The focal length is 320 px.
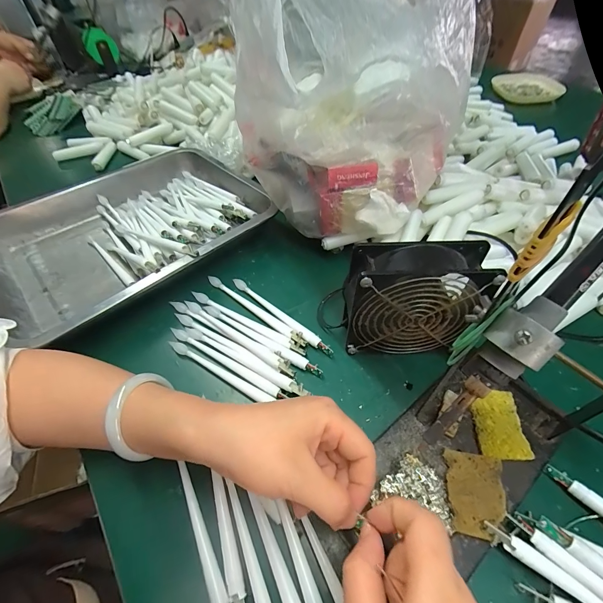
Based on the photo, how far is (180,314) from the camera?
0.362m

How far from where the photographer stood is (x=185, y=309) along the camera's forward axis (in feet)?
1.203

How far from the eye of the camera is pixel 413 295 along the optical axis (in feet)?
0.848

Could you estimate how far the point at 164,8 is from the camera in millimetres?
669

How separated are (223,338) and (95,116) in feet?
1.964

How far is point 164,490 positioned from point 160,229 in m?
0.302

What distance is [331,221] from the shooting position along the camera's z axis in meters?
0.369

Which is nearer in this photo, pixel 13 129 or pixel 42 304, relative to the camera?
pixel 42 304

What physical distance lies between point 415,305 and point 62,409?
0.936ft

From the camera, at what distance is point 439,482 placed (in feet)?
0.817

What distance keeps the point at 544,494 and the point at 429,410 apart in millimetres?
102

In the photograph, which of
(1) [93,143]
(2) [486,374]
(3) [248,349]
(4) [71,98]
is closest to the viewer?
(2) [486,374]

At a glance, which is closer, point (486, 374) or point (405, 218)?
point (486, 374)

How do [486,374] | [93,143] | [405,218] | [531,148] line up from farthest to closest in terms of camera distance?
[93,143] > [531,148] > [405,218] > [486,374]

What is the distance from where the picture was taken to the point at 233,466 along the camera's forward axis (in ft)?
0.616

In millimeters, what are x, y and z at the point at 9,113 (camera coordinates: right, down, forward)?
(-589, -380, 636)

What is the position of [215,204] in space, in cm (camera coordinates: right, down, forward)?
(-12.4, -14.1, 45.7)

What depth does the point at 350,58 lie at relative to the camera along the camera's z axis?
234 mm

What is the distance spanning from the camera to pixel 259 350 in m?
0.327

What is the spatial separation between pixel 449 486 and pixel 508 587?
0.068 meters

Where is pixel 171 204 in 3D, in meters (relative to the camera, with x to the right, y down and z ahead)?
(-0.198, -0.148, 0.480)

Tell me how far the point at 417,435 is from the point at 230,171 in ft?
1.426

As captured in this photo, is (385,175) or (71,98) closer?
(385,175)
